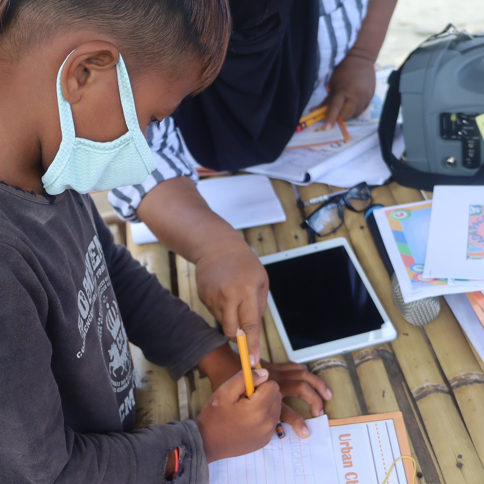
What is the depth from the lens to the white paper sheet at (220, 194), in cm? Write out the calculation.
Edge pixels: (128, 222), (278, 199)
Real size parallel to the image plane ≈ 31.9 cm
Apparent size = sqrt((278 - 128)^2 + (222 - 199)^2) = 152 px
Focal length ≈ 730 px
Depth = focal length * real size / apparent size = 730 * 31.9 / 152 = 153.2 cm
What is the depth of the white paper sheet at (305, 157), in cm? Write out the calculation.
Edge pixels: (256, 173), (374, 124)
Real size parallel to the image plane ≈ 28.2 cm
Apparent size = sqrt((374 - 256)^2 + (173 - 124)^2) = 128 px
Depth = focal length * real size / apparent size = 730 * 28.2 / 128 = 160.8 cm
